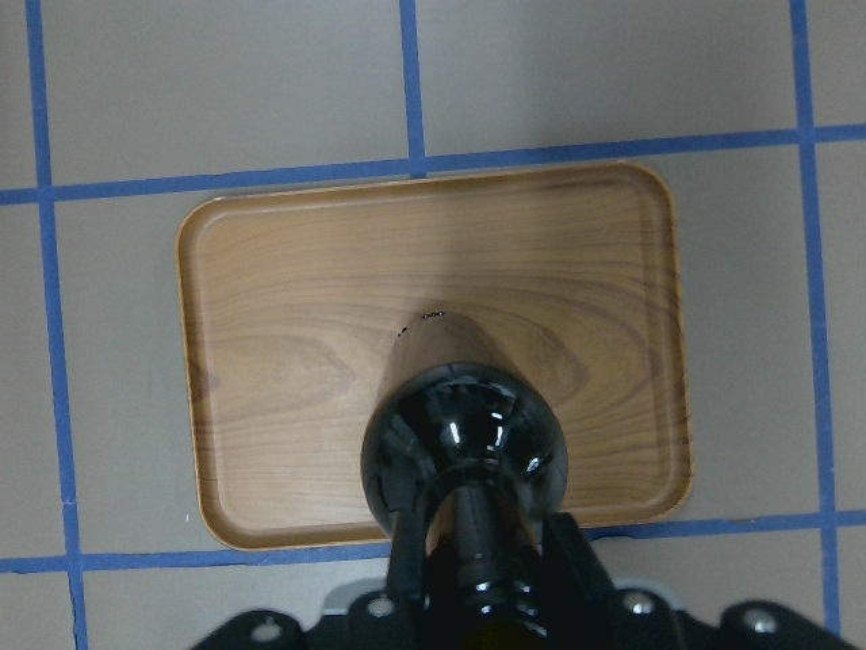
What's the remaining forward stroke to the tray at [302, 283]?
0.247 metres.

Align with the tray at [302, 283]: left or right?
Left.

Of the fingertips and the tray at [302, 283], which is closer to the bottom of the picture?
The fingertips.

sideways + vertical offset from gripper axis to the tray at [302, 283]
0.098 metres to the left and 0.059 metres up.

